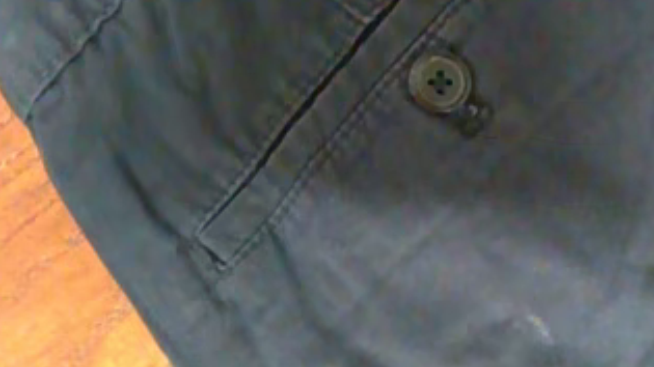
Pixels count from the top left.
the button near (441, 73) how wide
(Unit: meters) Approximately 0.015 meters
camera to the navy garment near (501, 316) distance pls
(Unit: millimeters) Approximately 167 millimeters
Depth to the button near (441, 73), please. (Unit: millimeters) Approximately 165 millimeters
